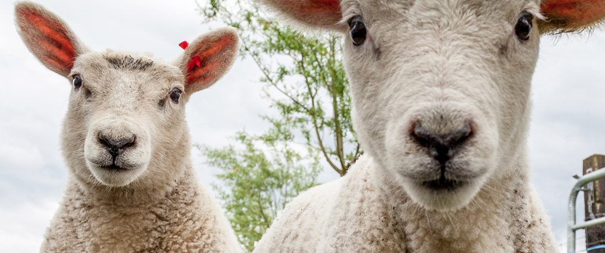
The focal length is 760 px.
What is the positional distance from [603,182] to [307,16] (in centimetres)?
613

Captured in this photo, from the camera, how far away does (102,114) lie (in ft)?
11.9

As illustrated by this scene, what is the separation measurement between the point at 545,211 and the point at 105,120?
196 cm

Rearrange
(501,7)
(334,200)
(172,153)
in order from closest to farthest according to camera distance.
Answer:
1. (501,7)
2. (334,200)
3. (172,153)

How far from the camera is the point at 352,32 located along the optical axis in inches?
95.2

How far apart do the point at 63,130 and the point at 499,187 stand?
249 centimetres

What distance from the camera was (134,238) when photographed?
3645 millimetres

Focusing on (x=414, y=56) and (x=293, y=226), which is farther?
(x=293, y=226)

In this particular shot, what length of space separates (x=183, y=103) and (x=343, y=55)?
1.74m

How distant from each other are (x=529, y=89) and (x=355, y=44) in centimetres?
56

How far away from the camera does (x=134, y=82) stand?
12.6 feet

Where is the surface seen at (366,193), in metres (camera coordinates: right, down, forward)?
(0.23, 0.23, 2.64)

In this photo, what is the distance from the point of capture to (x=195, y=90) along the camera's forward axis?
4.20 meters

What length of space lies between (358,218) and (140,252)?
142 centimetres

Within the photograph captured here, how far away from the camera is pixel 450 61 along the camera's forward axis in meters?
2.06

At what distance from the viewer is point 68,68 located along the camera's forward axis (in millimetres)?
4290

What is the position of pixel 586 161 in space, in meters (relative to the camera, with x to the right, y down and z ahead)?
(3.12, 0.39, 8.19)

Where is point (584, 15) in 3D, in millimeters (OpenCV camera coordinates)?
(973, -381, 2576)

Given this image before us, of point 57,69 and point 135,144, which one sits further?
point 57,69

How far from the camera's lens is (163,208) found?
3.76 metres

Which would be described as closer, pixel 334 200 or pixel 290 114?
pixel 334 200

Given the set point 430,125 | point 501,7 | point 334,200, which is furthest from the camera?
point 334,200

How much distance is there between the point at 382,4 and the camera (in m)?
2.29
